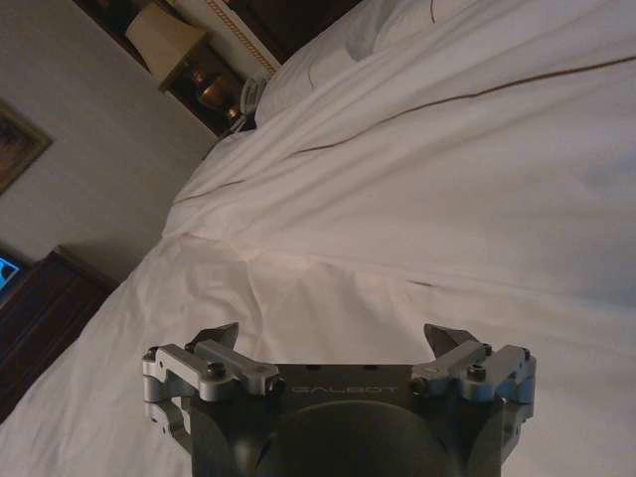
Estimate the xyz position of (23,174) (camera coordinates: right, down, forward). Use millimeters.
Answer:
(-2156, -496, 2851)

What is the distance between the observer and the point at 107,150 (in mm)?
3116

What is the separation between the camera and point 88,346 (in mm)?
1164

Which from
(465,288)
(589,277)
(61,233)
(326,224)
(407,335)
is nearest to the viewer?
(589,277)

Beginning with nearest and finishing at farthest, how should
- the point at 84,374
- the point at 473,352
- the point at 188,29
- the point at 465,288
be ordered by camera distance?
1. the point at 473,352
2. the point at 465,288
3. the point at 84,374
4. the point at 188,29

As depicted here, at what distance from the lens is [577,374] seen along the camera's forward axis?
23.6 centimetres

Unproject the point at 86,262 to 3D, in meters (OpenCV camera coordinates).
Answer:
(-1.817, 0.173, 3.086)

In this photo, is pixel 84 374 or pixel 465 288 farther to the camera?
pixel 84 374

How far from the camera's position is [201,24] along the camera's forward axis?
217.8 centimetres

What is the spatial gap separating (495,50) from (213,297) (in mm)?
590

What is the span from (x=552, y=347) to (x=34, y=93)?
3620 millimetres

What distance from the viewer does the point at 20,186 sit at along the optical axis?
9.337 ft

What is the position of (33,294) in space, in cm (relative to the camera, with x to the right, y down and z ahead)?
(-184.9, 35.2, 253.3)

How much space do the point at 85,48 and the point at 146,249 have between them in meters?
1.65

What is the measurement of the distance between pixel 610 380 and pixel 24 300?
3.10 metres

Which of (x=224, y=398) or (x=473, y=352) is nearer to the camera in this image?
(x=224, y=398)

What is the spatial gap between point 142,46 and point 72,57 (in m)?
1.36

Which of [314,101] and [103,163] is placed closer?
[314,101]

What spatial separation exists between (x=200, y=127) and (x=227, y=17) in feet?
5.23

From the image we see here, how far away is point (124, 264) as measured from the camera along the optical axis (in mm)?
3222

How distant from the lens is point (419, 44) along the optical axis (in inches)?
19.45

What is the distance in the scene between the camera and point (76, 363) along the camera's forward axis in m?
1.14

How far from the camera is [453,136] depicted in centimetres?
36.2
